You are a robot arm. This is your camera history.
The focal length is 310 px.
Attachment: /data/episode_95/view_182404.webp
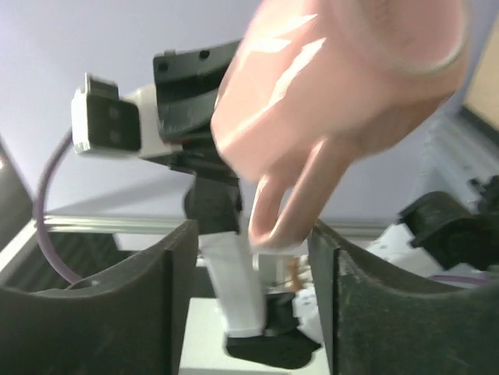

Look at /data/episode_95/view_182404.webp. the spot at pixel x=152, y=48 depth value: 53 centimetres
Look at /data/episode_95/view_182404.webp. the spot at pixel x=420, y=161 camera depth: 65 centimetres
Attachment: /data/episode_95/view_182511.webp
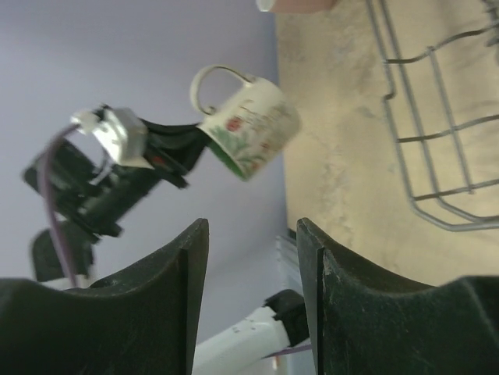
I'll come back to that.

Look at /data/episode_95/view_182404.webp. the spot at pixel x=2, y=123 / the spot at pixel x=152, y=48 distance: 38 centimetres
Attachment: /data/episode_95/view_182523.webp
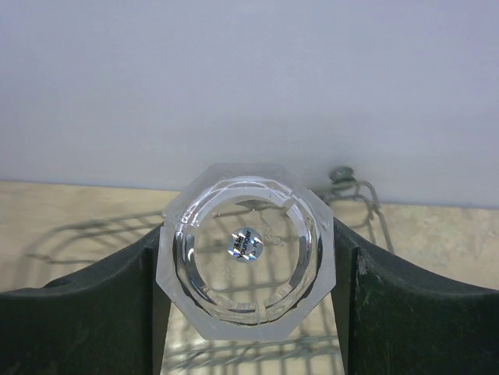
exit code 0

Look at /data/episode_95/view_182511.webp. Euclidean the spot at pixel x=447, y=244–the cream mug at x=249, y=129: 28 centimetres
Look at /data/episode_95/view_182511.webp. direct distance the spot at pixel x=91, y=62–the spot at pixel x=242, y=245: 52 centimetres
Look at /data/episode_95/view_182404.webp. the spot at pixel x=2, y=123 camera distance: 64 centimetres
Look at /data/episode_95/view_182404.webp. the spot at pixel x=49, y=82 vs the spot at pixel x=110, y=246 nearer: the spot at pixel x=49, y=82
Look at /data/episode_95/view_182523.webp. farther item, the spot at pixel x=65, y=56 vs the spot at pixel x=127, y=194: the spot at pixel x=127, y=194
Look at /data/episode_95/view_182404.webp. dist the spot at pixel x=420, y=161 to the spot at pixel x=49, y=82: 76 centimetres
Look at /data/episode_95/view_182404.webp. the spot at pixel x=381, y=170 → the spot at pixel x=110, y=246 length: 285 centimetres
